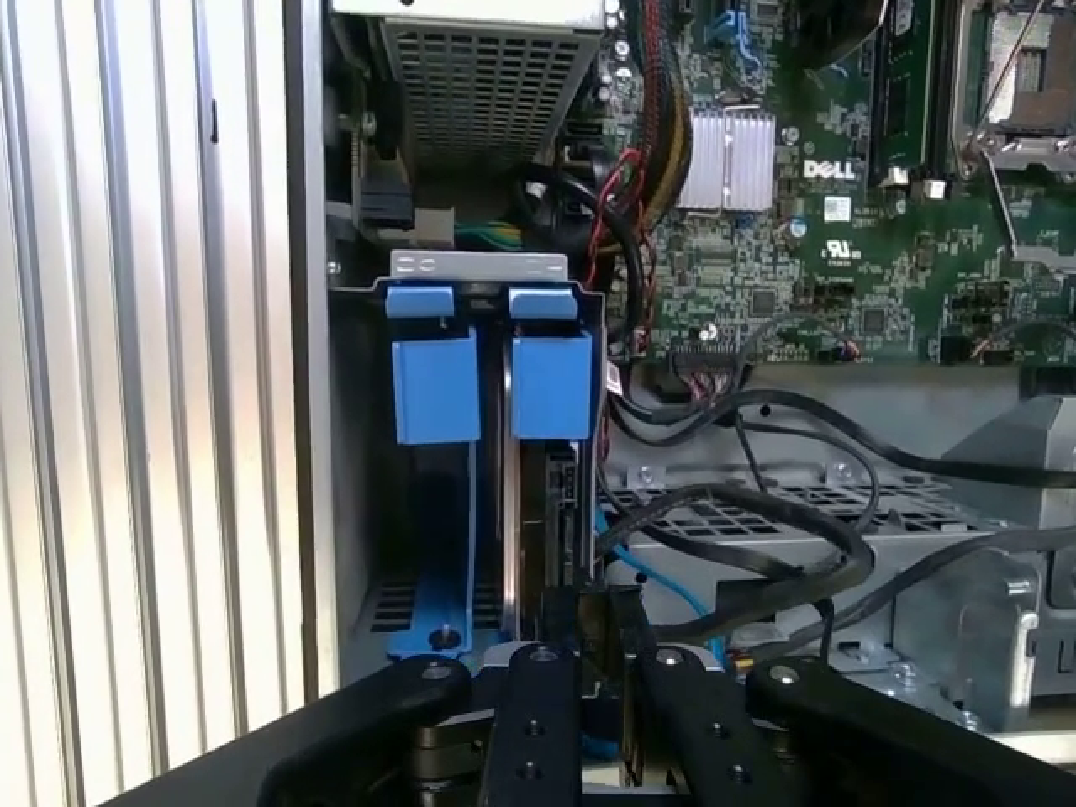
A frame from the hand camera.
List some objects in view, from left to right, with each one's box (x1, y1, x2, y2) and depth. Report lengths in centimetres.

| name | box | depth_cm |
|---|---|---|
| silver heatsink | [333, 0, 605, 170] | 18.7 |
| black cable | [521, 163, 644, 345] | 22.8 |
| black cable | [595, 469, 802, 580] | 23.3 |
| black cable | [615, 367, 706, 427] | 31.2 |
| green motherboard | [649, 0, 1076, 363] | 32.6 |
| silver heatsink | [678, 108, 777, 212] | 30.0 |
| blue cable | [704, 10, 736, 45] | 28.5 |
| black cable | [730, 311, 854, 392] | 30.9 |
| black cable | [745, 422, 881, 535] | 25.9 |
| black cable | [752, 526, 1076, 662] | 21.8 |
| black cable | [817, 599, 836, 662] | 23.8 |

